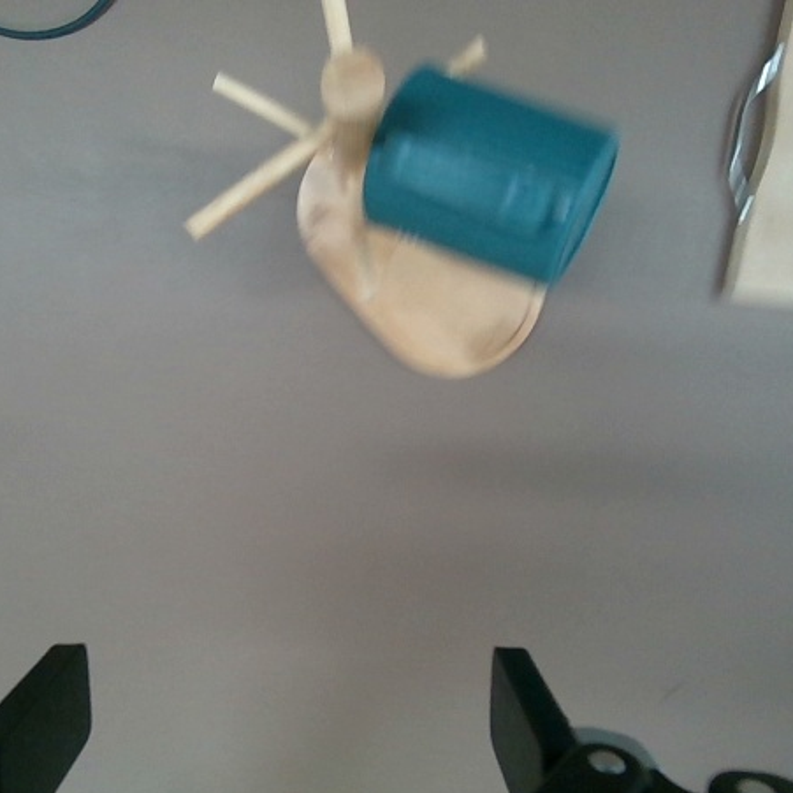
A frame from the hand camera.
Operator: Suppose a depth sensor read the cup at 486,166 as exactly as far away as the tree at 426,310, and the reading for the tree at 426,310 was accurate. Was the reading for the cup at 486,166 too low or too high?
Robot: too high
Operator: In top-left-origin pixel coordinates, is the y of the cup at 486,166 minus the y of the tree at 426,310 positive or negative?
Robot: negative
Operator: If you crop this photo a little at a time from the bottom edge, which of the tree at 426,310 or the cup at 486,166 gets cut off first?
Robot: the tree
Operator: Suppose a radar at the camera lens pinged once. Would the echo off the cup at 486,166 arrive after the echo off the tree at 426,310?
Robot: no
Operator: If the gripper must move away from the tree at 426,310, should it shift left or right in this view?
Robot: left
